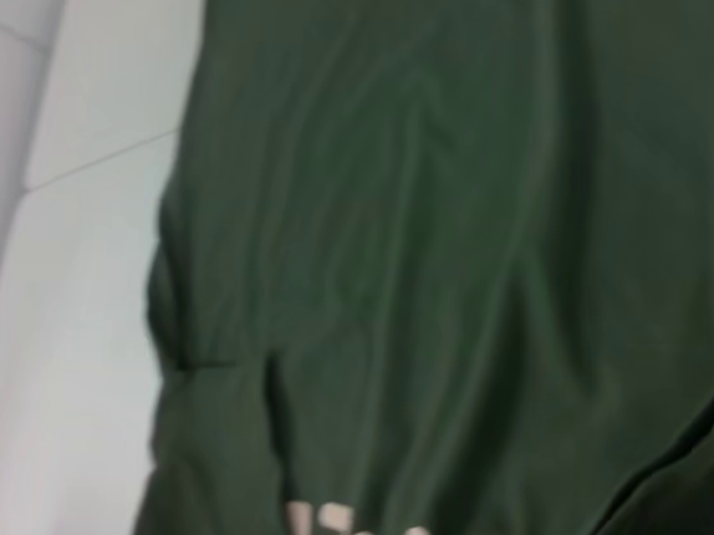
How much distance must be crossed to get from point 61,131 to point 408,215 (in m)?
0.580

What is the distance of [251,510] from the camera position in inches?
17.66

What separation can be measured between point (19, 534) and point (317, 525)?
0.391m

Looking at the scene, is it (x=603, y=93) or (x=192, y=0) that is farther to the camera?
(x=192, y=0)

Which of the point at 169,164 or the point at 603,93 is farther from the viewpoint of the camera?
the point at 169,164

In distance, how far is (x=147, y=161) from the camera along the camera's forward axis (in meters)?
0.691

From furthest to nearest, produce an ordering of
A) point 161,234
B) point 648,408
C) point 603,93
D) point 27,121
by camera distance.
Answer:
point 27,121
point 161,234
point 603,93
point 648,408

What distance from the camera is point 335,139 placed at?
19.46 inches

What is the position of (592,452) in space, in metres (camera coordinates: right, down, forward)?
(0.096, 0.075, 0.306)

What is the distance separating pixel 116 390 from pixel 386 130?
32.2 centimetres

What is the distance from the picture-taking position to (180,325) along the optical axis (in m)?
0.559

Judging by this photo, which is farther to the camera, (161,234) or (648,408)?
(161,234)

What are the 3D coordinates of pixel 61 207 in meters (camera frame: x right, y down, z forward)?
(-0.309, -0.063, 0.805)

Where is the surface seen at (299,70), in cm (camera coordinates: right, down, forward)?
(-4.2, -14.3, 54.7)

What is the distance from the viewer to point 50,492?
654 mm

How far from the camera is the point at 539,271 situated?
347 millimetres

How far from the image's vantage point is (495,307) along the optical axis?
1.182ft

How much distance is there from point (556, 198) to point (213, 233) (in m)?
0.295

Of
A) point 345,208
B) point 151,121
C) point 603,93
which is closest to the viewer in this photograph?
point 603,93

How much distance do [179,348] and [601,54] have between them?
0.349 meters

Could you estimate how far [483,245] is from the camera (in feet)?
1.236

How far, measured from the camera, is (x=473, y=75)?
0.420m

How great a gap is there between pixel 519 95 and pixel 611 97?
5.5 cm
